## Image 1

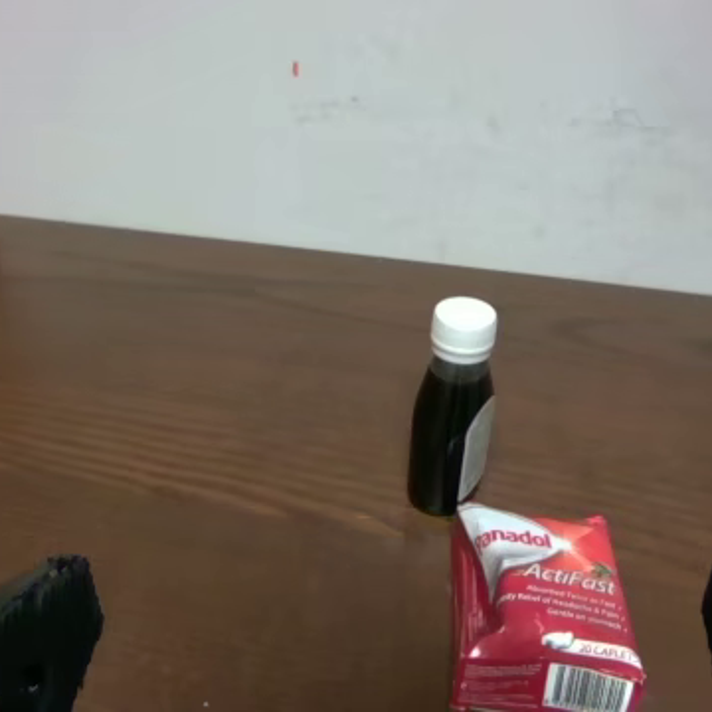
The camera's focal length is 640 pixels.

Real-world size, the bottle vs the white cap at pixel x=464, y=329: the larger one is the bottle.
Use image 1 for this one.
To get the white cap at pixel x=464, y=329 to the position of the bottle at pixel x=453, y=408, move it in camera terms 0.1 inches to the left, 1.5 inches down and 0.7 inches forward.
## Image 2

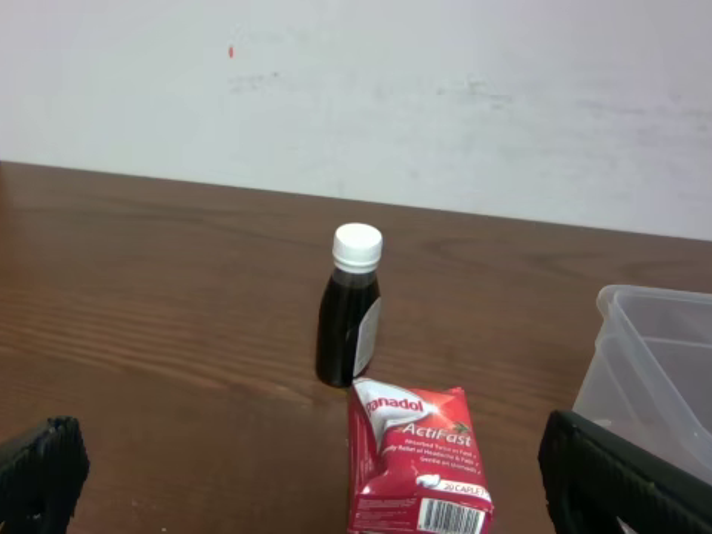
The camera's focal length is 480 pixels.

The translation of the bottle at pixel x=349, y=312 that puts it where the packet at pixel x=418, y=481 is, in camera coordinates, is 1.1 inches to the right, 3.0 inches down and 2.9 inches back.
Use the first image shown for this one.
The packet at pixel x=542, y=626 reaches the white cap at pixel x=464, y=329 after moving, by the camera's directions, 0.9 inches to the left, 4.5 inches up and 2.0 inches forward.
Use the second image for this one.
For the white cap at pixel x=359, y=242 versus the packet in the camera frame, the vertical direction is up.
